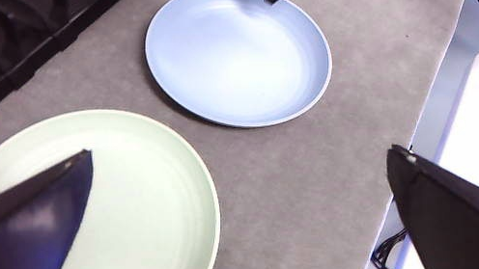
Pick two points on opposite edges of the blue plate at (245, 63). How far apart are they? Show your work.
Actual size ≈ 20.1 cm
Edge pixels: (152, 21), (324, 91)
Apparent size = √((324 - 152)² + (91 - 21)²) = 186 px
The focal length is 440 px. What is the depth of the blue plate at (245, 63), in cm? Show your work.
Distance from the camera = focal length × actual size / apparent size = 440 × 20.1 / 186 = 47.5 cm
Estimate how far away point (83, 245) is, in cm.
34.3
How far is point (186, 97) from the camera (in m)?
0.440
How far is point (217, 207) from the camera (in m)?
0.355
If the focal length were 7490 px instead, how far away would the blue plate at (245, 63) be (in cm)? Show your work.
Distance from the camera = focal length × actual size / apparent size = 7490 × 20.1 / 186 = 809.4 cm
